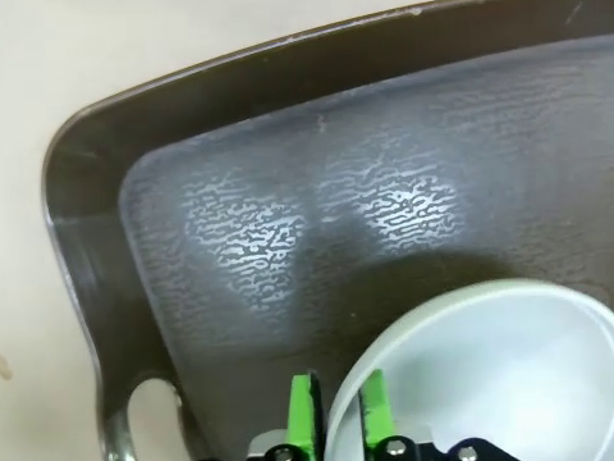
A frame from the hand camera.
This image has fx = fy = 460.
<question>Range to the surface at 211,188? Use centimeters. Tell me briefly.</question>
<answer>From where the picture was taken, the surface at 211,188 is about 16.6 centimeters away.</answer>
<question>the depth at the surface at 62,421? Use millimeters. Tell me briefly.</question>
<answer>The surface at 62,421 is at a depth of 174 millimeters.</answer>
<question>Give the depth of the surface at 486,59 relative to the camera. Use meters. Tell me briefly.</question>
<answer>Seen from the camera, the surface at 486,59 lies at a depth of 0.171 meters.</answer>
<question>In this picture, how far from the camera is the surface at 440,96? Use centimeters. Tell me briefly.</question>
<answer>Measured from the camera, the surface at 440,96 is 17.2 centimeters away.</answer>
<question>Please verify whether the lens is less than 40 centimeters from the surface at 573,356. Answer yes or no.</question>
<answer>Yes</answer>
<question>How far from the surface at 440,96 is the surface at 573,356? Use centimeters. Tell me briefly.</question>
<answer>The Euclidean distance from the surface at 573,356 to the surface at 440,96 measures 11.5 centimeters.</answer>
